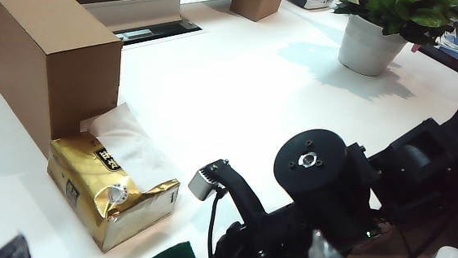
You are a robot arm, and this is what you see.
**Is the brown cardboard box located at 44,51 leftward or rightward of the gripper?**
left

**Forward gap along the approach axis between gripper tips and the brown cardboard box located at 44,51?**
approx. 295 millimeters

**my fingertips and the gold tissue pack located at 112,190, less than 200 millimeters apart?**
no

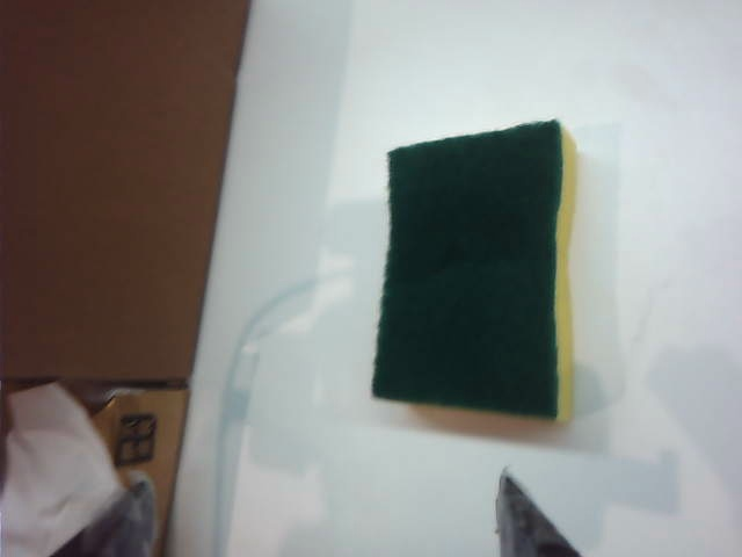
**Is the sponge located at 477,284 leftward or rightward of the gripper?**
right

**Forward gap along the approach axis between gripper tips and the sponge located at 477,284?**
approx. 101 millimeters

